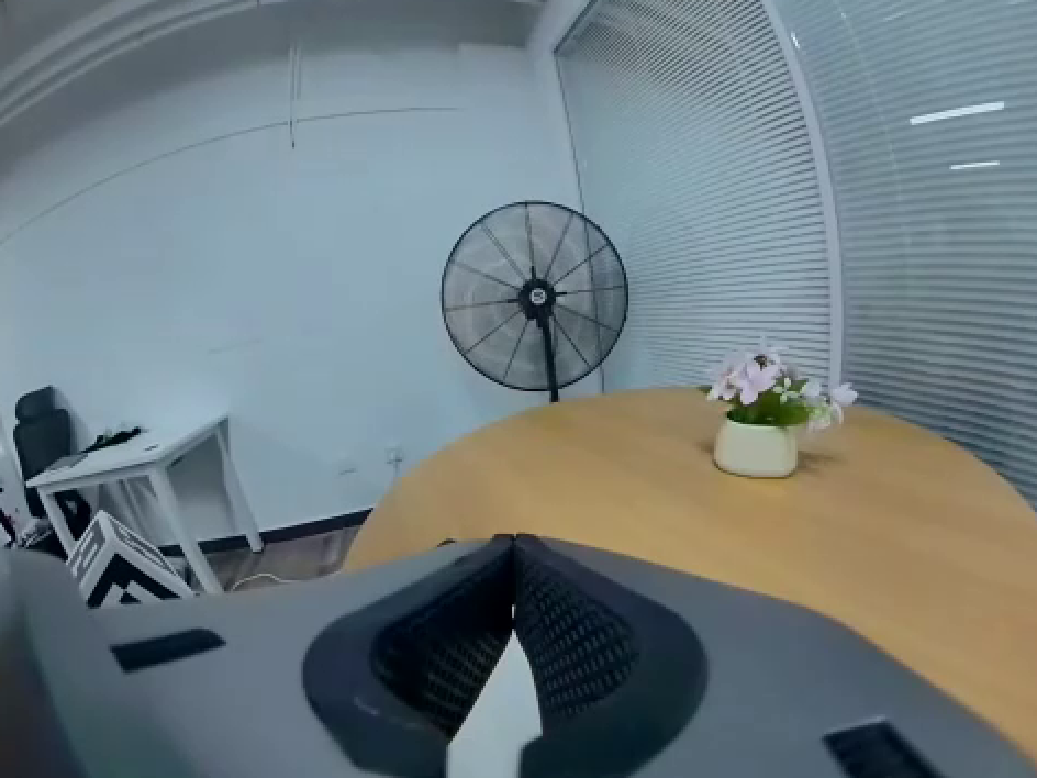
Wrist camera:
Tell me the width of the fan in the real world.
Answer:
0.763 m.
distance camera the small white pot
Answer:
0.408 m.
